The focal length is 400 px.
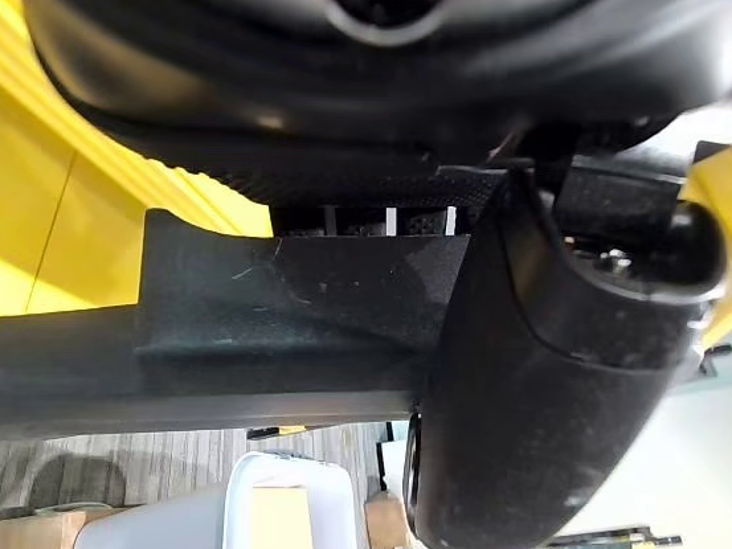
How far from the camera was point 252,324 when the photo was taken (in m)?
0.098

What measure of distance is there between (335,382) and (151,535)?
0.655 m

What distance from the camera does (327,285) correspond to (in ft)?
0.326

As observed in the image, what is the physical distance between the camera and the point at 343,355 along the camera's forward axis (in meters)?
0.094

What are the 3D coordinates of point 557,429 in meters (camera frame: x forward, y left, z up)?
(0.064, -0.032, -0.026)

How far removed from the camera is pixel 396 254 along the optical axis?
100mm

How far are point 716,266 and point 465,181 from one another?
43 mm

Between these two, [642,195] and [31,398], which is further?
[31,398]

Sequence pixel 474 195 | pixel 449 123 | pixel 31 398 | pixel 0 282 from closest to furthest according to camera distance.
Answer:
pixel 449 123, pixel 474 195, pixel 31 398, pixel 0 282

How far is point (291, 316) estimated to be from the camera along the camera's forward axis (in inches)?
3.85

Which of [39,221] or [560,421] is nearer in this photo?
[560,421]

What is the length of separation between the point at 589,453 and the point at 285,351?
0.216 feet

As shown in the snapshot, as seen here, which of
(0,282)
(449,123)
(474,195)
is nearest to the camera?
(449,123)

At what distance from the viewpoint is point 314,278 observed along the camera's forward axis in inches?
3.95

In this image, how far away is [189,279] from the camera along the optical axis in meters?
0.105

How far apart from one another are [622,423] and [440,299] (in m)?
0.046

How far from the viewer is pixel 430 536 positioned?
0.095 meters

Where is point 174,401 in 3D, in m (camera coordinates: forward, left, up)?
(0.100, 0.046, -0.031)

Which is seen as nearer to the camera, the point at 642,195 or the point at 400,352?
the point at 642,195

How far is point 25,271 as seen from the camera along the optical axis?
0.626 m

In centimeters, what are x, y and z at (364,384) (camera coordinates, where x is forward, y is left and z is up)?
(9.2, 0.0, -2.5)

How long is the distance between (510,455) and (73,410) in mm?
105
